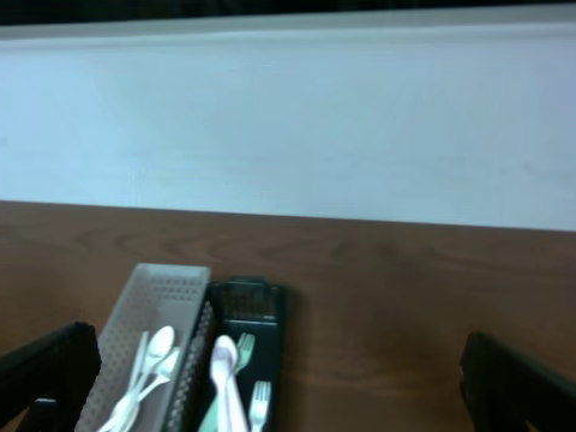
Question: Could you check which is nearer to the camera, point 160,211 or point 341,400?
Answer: Point 341,400 is closer to the camera.

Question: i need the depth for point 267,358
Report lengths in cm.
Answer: That's 58.0 centimetres.

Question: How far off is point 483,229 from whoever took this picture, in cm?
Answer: It's about 75.5 centimetres away.

